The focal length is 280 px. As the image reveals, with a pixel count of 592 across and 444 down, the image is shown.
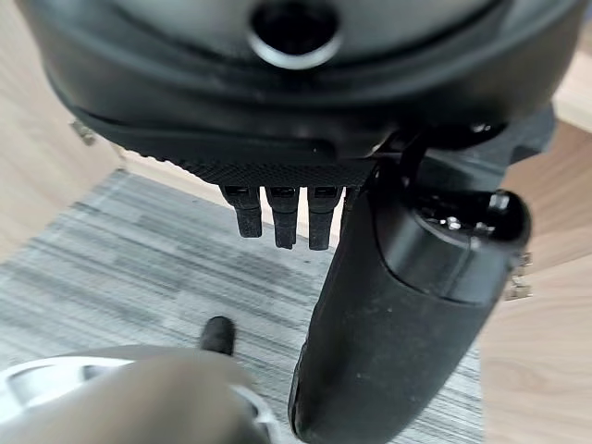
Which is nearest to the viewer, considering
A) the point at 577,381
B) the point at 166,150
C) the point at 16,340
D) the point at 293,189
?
the point at 166,150

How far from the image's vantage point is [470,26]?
0.133 feet

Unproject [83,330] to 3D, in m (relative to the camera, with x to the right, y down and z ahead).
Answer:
(-0.411, 0.177, 0.509)

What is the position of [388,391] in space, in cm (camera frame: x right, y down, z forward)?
(2.0, 3.9, 7.0)

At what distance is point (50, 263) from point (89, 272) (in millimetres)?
72

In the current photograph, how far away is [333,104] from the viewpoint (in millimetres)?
50

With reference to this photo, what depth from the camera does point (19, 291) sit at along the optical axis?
0.508 metres

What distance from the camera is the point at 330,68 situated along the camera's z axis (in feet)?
0.154

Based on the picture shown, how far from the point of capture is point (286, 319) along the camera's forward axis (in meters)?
0.583

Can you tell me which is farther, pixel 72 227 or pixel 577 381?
pixel 72 227

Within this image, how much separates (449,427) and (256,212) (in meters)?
0.643

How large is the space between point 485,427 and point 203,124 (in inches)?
27.89

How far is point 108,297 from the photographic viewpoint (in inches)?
21.09

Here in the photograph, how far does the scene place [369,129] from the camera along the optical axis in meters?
0.055

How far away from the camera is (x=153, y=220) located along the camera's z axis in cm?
60.3

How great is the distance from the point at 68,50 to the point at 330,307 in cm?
7.1

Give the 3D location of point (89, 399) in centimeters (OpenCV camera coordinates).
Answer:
(-11.5, 8.6, 14.5)

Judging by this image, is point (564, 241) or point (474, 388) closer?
point (564, 241)

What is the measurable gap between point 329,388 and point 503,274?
52mm

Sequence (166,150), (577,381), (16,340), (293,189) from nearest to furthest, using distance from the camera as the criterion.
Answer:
(166,150) < (293,189) < (577,381) < (16,340)

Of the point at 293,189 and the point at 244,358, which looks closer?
the point at 293,189

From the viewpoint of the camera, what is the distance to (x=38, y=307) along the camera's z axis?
50.6 cm
